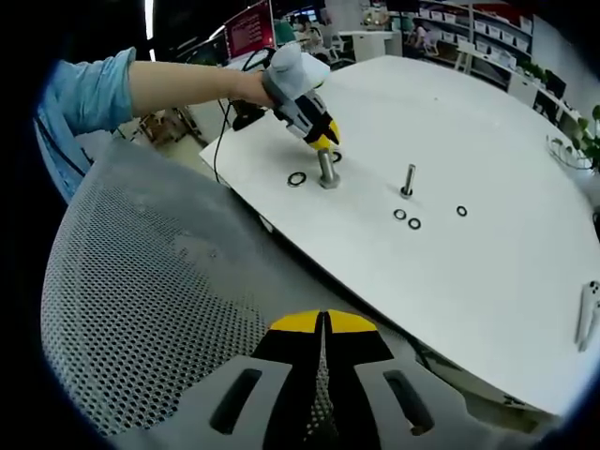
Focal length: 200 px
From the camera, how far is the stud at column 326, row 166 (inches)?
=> About 11.3in
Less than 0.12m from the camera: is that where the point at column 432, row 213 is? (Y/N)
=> N
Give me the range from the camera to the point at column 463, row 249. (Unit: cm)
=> About 21.6cm
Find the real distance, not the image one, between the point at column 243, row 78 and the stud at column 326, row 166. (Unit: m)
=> About 0.193m
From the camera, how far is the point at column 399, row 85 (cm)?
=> About 52.0cm
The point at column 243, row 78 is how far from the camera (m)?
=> About 0.224m
